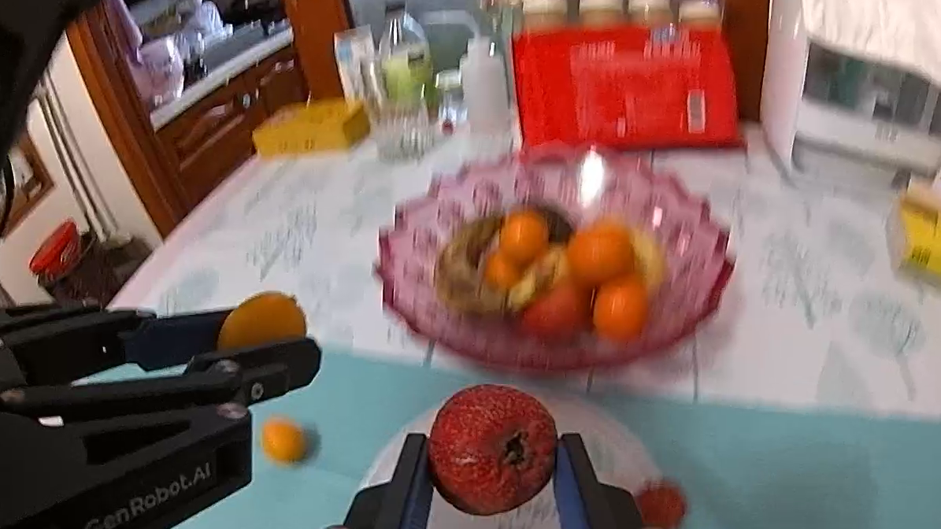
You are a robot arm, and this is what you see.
For the bowl at 584,183 versus the red fruit at 492,438 in the camera frame, the vertical direction is up.
the depth move for the bowl at 584,183 to reach the red fruit at 492,438, relative to the camera, is closer
